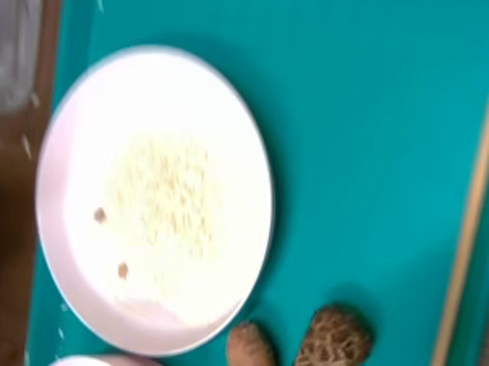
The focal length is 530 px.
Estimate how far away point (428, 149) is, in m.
0.269
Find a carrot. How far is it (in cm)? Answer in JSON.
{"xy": [251, 355], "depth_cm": 29.0}
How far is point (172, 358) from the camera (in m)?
0.346
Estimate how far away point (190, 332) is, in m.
0.326
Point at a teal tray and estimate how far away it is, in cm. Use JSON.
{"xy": [360, 38], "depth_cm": 28.1}
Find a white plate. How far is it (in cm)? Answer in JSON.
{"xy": [151, 91], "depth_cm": 32.4}
